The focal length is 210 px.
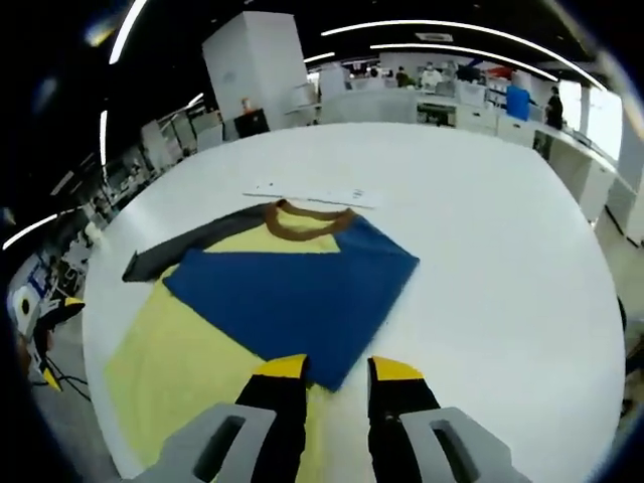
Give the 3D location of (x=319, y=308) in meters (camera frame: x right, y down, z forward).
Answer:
(-0.013, 0.046, 0.194)

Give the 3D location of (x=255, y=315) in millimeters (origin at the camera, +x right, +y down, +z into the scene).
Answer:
(-79, 57, 200)

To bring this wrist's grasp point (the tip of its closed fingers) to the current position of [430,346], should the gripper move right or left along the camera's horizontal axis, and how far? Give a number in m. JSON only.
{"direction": "right", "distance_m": 0.068}

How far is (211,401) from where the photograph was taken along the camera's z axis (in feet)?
0.461

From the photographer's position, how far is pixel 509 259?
191 mm

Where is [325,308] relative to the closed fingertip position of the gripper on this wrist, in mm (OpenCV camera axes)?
(-19, -9, 65)

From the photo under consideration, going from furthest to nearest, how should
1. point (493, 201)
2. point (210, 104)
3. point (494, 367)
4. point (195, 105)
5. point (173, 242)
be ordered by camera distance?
point (195, 105)
point (210, 104)
point (173, 242)
point (493, 201)
point (494, 367)

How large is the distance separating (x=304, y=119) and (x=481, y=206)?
9.329 ft

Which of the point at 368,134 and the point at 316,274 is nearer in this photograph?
the point at 316,274

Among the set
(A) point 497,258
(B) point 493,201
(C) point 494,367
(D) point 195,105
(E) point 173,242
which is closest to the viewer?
(C) point 494,367

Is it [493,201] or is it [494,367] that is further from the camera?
[493,201]

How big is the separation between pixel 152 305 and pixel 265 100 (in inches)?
109.00

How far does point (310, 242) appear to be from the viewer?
26.5 cm

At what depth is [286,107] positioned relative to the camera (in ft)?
7.366

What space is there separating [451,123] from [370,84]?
1.969 metres

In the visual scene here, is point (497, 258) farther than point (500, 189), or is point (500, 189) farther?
point (500, 189)

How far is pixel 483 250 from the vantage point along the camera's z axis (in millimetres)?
209

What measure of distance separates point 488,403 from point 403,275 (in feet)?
0.483

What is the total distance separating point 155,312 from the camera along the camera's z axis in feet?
0.746

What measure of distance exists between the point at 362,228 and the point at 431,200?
126 mm

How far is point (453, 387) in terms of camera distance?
0.123 metres

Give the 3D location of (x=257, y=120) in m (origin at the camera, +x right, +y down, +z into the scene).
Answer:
(-0.960, -1.739, 2.150)

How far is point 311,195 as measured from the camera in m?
0.357

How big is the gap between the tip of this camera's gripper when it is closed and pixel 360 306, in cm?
6.3

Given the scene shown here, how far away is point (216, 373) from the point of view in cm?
16.2

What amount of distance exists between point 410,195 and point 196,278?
0.338m

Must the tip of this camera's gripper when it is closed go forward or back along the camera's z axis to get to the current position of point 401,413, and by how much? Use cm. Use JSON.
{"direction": "back", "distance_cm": 7.1}
